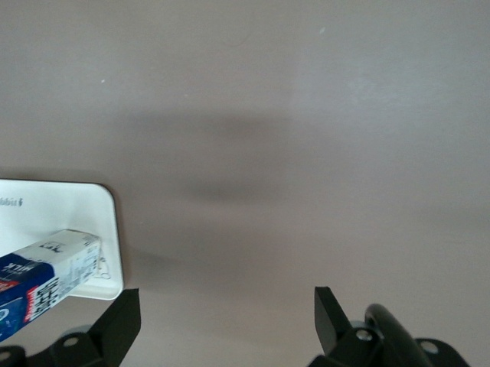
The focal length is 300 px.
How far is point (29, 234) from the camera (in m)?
0.55
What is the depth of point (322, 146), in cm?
41.2
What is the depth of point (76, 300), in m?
0.58
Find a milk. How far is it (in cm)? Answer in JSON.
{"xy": [46, 277], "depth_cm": 40.5}
